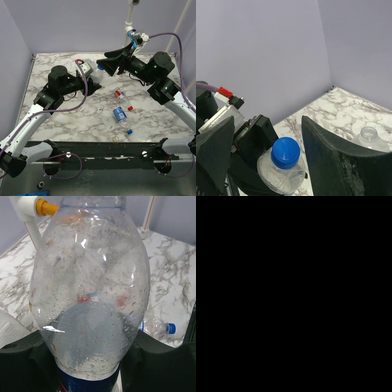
<question>Measure the gap from the fingertips to the blue cap @ (x=285, y=152).</question>
<answer>4.0 cm in a straight line.</answer>
